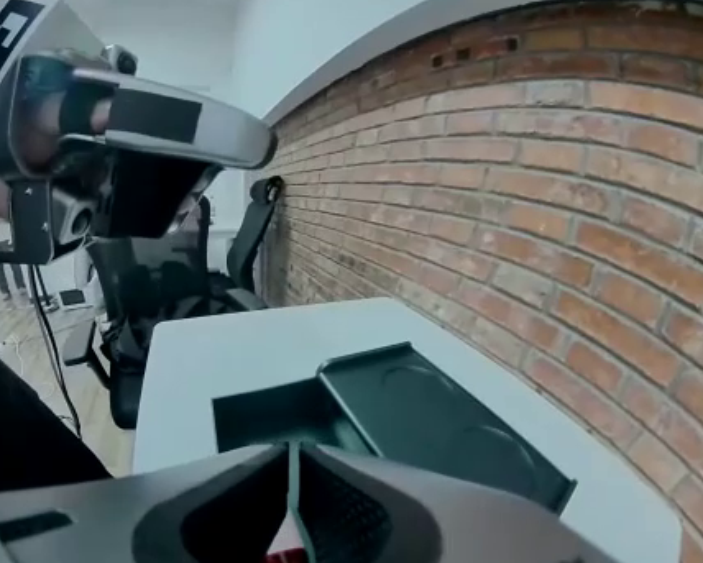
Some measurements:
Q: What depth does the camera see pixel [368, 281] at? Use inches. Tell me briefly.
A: Estimated at 32 in.
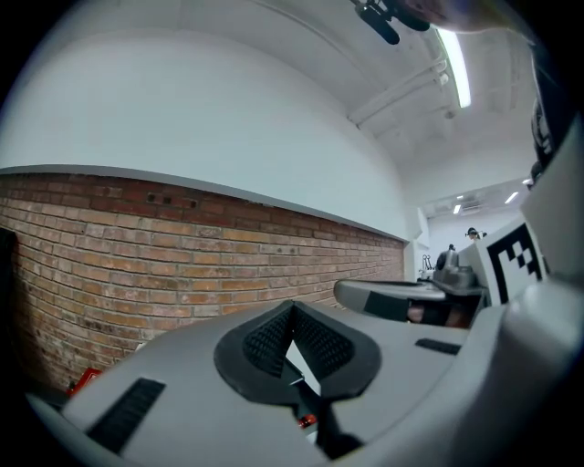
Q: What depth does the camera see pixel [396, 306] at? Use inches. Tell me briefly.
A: Estimated at 3 in.
